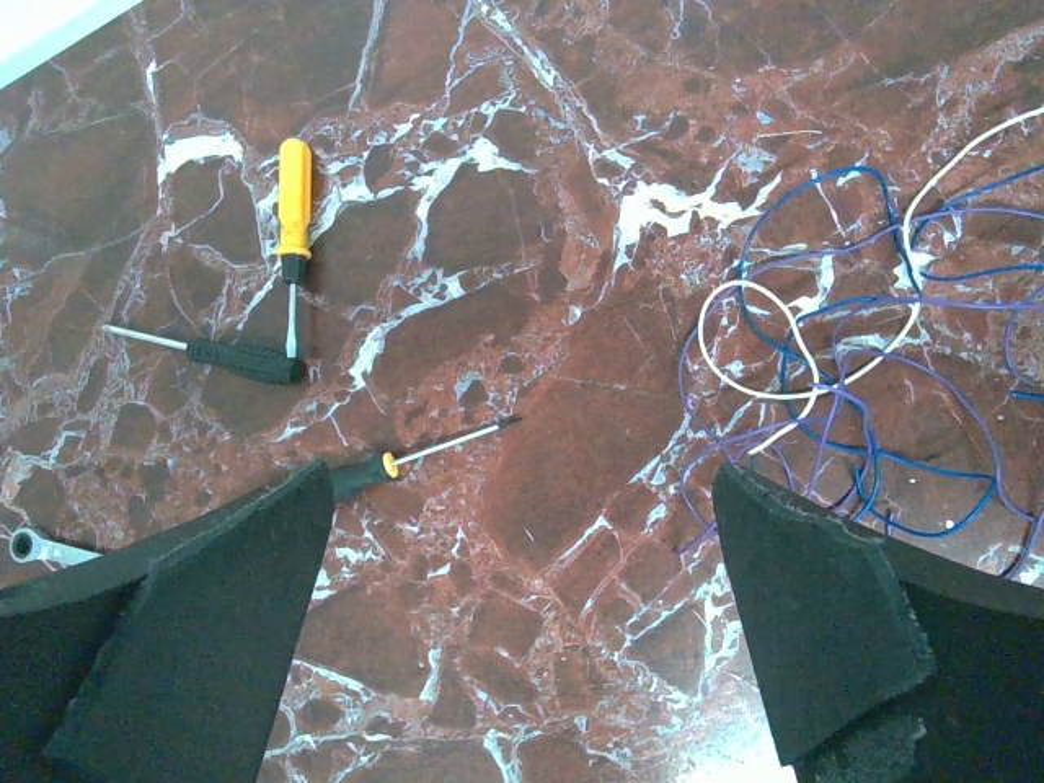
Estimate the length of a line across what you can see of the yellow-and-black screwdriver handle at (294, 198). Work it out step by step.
Actual size ≈ 8.6 cm
Endpoints: (294, 139), (294, 283)
Size in the image = 283 − 139 = 144 px
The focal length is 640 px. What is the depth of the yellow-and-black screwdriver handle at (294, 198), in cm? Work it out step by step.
Distance from the camera = focal length × actual size / size in the image = 640 × 8.6 / 144 = 38.2 cm
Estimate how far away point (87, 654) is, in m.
0.072
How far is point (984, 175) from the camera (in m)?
0.304
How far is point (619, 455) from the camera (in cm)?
33.0
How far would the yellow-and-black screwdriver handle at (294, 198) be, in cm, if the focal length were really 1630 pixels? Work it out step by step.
Distance from the camera = focal length × actual size / size in the image = 1630 × 8.6 / 144 = 97.3 cm
